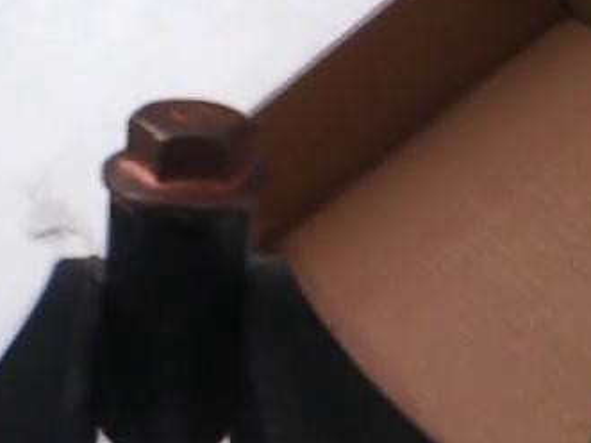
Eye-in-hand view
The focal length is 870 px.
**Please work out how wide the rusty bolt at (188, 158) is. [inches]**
The rusty bolt at (188, 158): about 0.6 inches.

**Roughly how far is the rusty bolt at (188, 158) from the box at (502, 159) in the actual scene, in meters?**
0.178 meters or so.

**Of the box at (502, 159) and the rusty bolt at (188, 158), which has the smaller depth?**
That's the rusty bolt.

